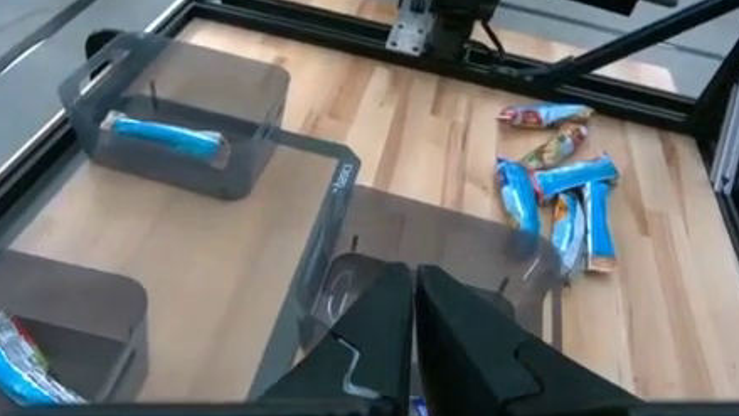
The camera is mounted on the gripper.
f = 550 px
The point at (12, 42) or the point at (487, 272), which one's closer? -> The point at (487, 272), by the look of it.
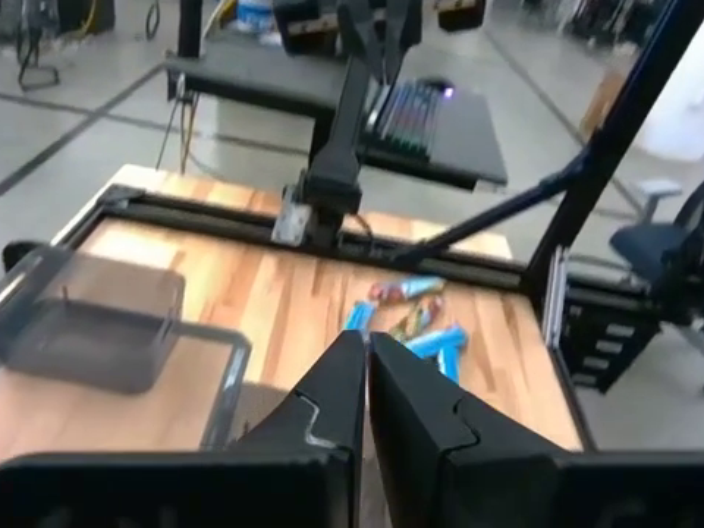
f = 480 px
The point at (597, 225) or the point at (153, 241), which one's closer? -> The point at (153, 241), by the look of it.
